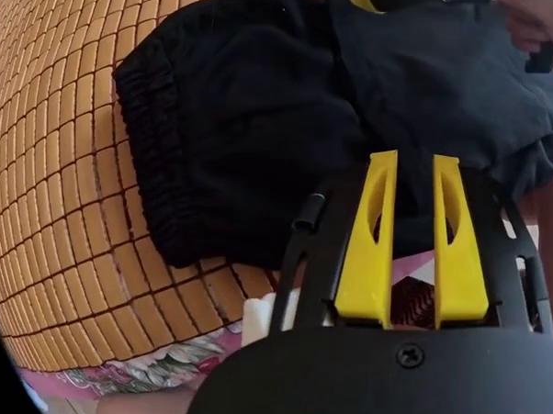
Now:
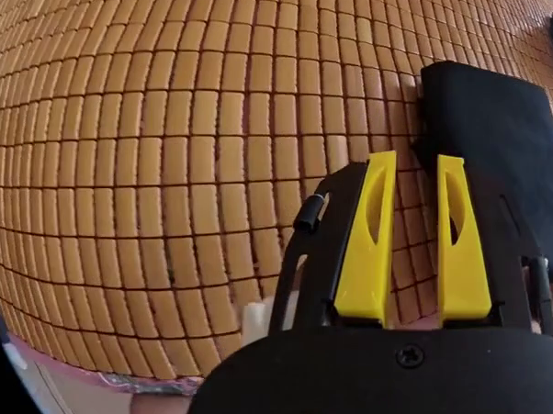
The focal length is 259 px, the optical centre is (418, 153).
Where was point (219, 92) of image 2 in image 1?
[94, 73]
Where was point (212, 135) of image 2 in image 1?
[89, 110]
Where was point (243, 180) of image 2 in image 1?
[111, 141]
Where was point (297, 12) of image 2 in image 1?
out of view
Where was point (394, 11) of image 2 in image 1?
out of view
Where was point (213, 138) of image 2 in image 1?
[89, 113]
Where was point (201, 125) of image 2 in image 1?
[82, 106]
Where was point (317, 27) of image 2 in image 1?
out of view
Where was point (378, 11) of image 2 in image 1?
out of view
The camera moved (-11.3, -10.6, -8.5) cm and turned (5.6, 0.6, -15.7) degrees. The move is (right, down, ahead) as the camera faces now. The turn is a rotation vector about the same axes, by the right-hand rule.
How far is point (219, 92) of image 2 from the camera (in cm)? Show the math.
Match in image 1: (94, 73)
Lens distortion: too large to triangulate
Estimated depth ≈ 22.4 cm
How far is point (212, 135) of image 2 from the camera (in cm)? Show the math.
Match in image 1: (89, 110)
Lens distortion: too large to triangulate
Estimated depth ≈ 21.3 cm
